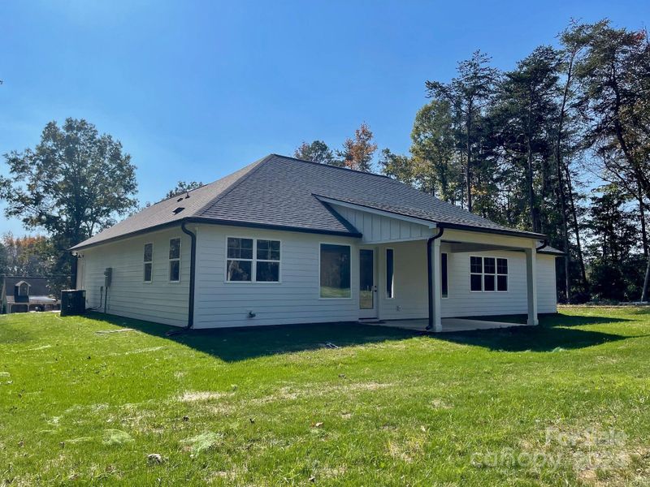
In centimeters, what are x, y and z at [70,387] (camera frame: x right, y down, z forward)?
(-305, 173, 549)

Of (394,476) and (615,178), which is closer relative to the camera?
(394,476)

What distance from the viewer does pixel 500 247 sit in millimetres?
13297

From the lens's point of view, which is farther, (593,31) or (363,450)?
(593,31)

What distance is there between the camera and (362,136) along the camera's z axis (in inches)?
1535

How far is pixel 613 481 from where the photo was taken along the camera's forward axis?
276 cm

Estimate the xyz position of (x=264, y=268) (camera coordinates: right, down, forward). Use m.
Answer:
(-1.55, 0.63, 11.74)

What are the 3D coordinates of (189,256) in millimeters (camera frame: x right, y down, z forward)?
(-3367, 334, 11414)

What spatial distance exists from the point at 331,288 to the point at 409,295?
3107mm

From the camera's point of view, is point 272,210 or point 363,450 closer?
point 363,450

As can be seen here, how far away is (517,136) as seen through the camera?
31.0 metres

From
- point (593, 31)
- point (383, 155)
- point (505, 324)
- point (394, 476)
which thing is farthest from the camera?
point (383, 155)

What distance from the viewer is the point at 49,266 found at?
48344mm

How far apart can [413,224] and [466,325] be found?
3721 mm

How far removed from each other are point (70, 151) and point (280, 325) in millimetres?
35719

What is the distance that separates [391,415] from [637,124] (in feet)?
75.0

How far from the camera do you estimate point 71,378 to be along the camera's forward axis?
605 centimetres

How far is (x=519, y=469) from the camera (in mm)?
2912

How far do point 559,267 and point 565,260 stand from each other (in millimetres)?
2603

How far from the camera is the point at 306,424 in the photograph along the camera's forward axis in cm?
383

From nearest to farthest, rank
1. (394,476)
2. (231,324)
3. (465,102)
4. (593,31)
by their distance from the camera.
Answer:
(394,476)
(231,324)
(593,31)
(465,102)

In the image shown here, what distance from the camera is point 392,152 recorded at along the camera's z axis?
40.1 meters

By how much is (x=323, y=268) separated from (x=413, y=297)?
365 cm
